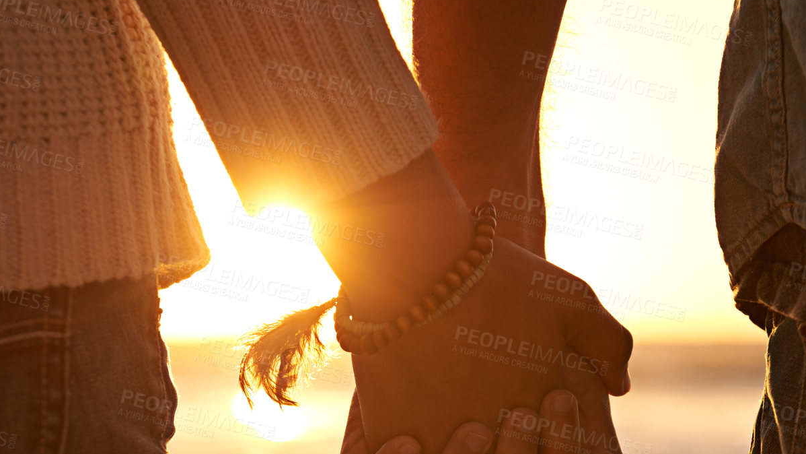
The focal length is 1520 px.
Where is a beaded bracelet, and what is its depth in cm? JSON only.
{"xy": [356, 336], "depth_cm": 55.6}
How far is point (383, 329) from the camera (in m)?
0.55
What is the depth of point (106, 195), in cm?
44.8
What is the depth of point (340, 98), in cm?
48.9
